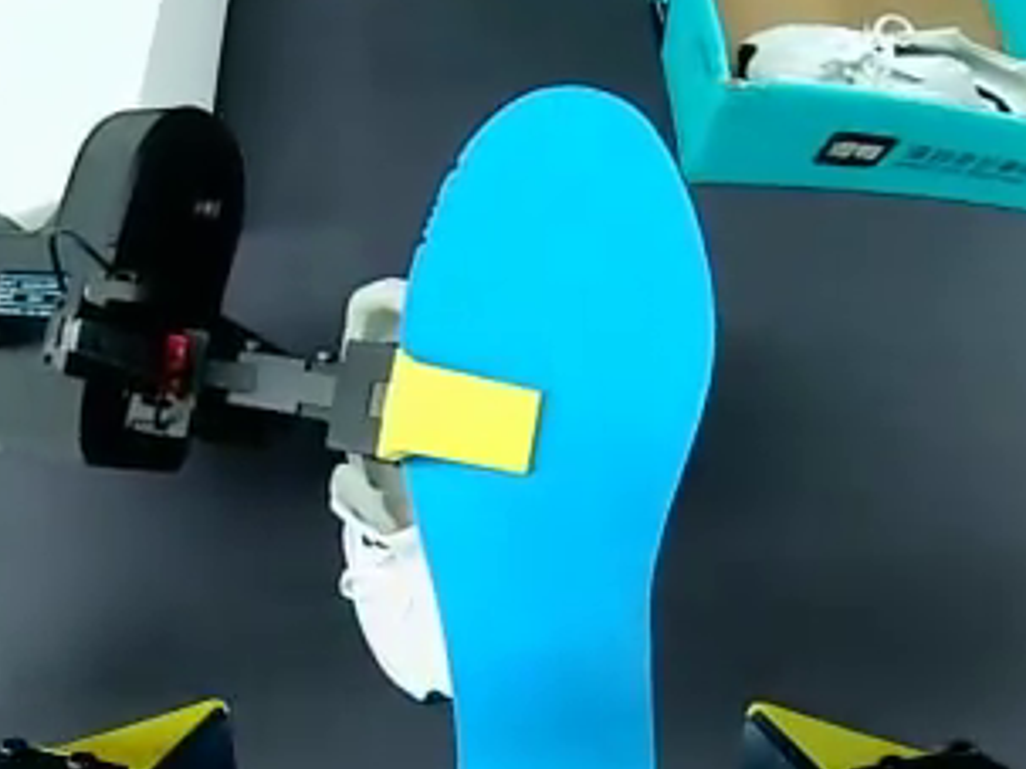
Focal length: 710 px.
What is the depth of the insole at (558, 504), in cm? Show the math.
Actual size ≈ 6.9 cm
Edge pixels: (414, 504), (672, 504)
Size in the image = 672 − 414 = 258 px
Depth = focal length × actual size / size in the image = 710 × 6.9 / 258 = 19.0 cm
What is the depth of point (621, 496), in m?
0.187
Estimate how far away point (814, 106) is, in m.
0.395
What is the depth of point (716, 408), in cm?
52.2
